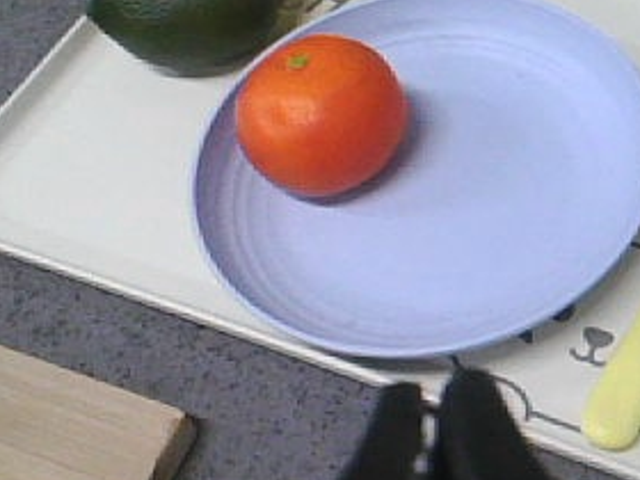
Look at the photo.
The spot at x=588, y=376 or the spot at x=21, y=325: which one is farther away from the camera?
spot at x=21, y=325
Would the spot at x=289, y=202 be farther from the viewpoint than the spot at x=72, y=19?
no
How much distance separates the camera from the spot at x=293, y=444 (inches)?
17.3
What's the camera depth reading for the spot at x=302, y=348 (inches)?
17.6
